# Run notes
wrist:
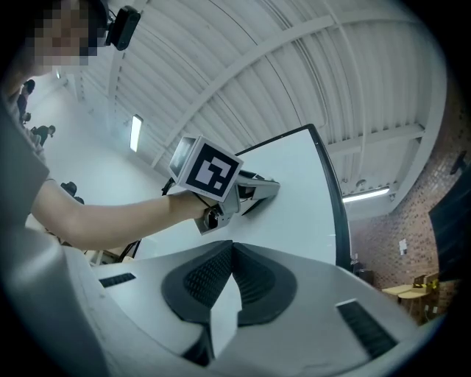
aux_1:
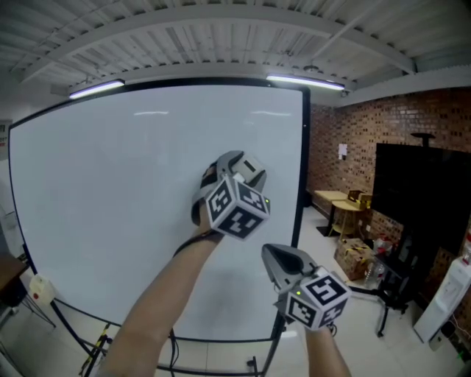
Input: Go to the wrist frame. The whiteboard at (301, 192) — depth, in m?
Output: 0.201
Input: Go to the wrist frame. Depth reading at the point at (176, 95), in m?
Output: 1.226
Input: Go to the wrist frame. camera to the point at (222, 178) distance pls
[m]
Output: 0.141
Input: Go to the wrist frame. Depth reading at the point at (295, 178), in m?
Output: 0.225
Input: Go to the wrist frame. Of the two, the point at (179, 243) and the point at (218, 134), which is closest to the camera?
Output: point at (179, 243)
